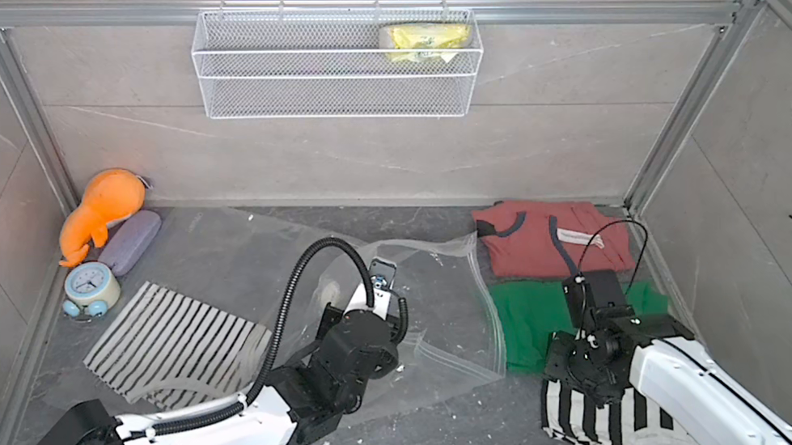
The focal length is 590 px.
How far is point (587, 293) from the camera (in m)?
0.708
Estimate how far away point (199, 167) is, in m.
1.201
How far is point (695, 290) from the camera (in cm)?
110.5
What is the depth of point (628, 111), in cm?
110.6
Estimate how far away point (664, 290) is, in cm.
115.3
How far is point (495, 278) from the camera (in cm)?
110.5
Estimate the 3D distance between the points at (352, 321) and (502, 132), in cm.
67.3
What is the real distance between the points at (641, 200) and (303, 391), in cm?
96.1
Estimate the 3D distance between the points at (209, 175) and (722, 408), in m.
0.958
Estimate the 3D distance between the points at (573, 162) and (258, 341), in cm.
73.0
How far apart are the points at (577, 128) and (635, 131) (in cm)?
11.8
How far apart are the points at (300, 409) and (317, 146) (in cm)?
65.9
